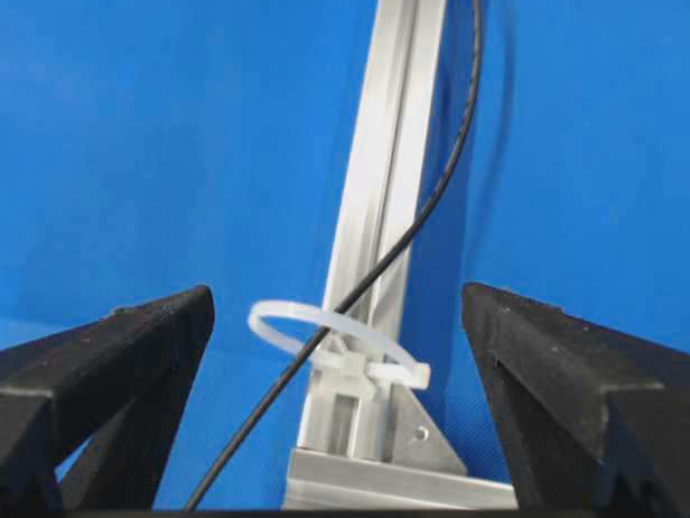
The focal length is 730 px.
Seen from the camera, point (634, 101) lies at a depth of 33.4 centimetres.
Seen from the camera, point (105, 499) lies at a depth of 11.0 centimetres.
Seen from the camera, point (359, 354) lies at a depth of 24.9 centimetres.
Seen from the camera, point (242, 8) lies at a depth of 34.4 centimetres.
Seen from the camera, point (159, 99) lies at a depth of 32.8 centimetres.
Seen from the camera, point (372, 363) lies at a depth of 24.9 centimetres.
